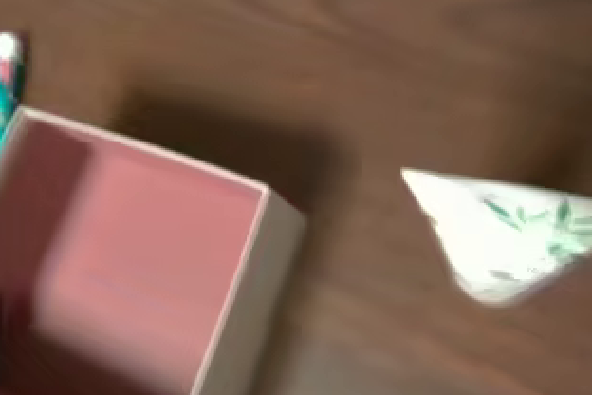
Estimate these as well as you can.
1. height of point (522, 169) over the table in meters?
0.000 meters
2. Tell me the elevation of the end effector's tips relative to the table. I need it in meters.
0.323 meters
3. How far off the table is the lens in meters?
0.421 meters
